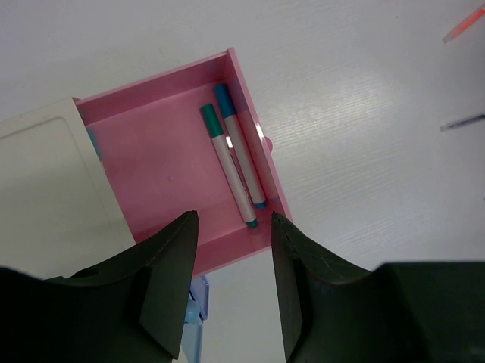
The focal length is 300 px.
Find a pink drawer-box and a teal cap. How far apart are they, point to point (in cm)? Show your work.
Pink drawer-box: at (161, 162), depth ~ 27.7 cm
Teal cap: at (208, 110), depth ~ 26.9 cm
Gap across the image ~ 6.5 cm
Depth gap = 27.7 - 26.9 = 0.8 cm
Total distance = sqrt(gap across the image**2 + depth gap**2) = sqrt(6.5**2 + 0.8**2) = 6.5 cm
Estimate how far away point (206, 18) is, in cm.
34.8
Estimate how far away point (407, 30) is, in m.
0.368
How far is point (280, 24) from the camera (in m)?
0.355
